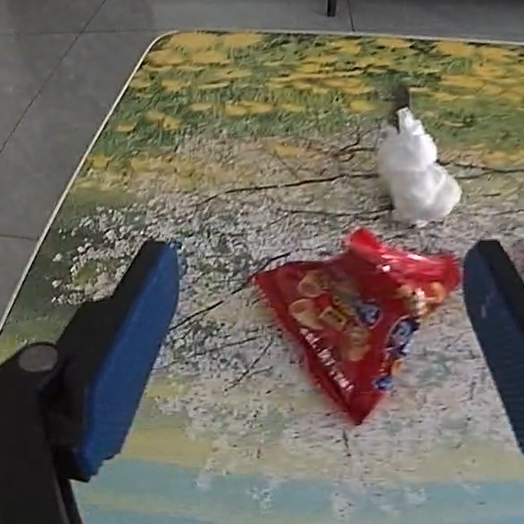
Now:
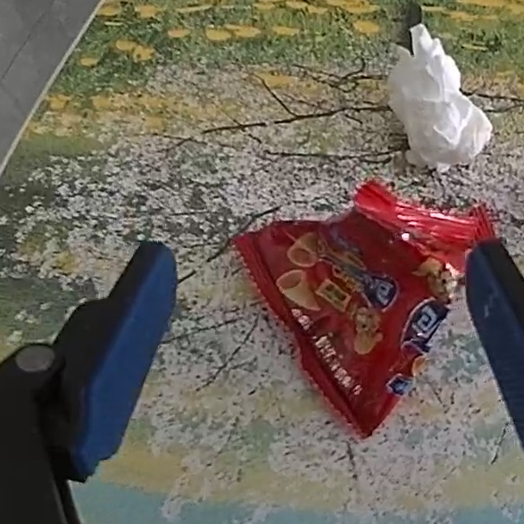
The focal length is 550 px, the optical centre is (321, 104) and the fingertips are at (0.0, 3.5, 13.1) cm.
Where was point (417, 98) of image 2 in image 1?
[400, 168]
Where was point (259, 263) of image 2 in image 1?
[275, 294]
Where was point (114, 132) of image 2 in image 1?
[151, 189]
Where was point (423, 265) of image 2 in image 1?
[400, 289]
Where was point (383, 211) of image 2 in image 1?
[370, 250]
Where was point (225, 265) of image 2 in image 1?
[247, 296]
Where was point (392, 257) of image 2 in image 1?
[377, 285]
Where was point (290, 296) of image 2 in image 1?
[299, 319]
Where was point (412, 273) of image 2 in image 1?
[392, 297]
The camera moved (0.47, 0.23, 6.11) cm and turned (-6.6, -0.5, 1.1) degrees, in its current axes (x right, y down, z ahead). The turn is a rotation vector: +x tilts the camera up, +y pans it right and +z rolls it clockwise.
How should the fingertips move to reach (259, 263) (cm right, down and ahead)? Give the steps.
In image 1: (275, 294)
Lens distortion: too large to triangulate
Depth by eye ≈ 19.4 cm
Right of the camera ≈ -2.3 cm
Down from the camera ≈ 5.8 cm
Offset = (right, down, depth) - fingertips = (-2.3, 5.8, 19.4) - (0.0, 3.5, 13.1) = (-2.3, 2.3, 6.3) cm
If I closed now, would that point be between the fingertips? no
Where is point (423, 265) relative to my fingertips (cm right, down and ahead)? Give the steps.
In image 1: (400, 289)
Lens distortion: too large to triangulate
Depth by eye ≈ 14.7 cm
Right of the camera ≈ 2.8 cm
Down from the camera ≈ 4.5 cm
Offset = (right, down, depth) - fingertips = (2.8, 4.5, 14.7) - (0.0, 3.5, 13.1) = (2.8, 1.0, 1.6) cm
If I closed now, would that point be between the fingertips? maybe
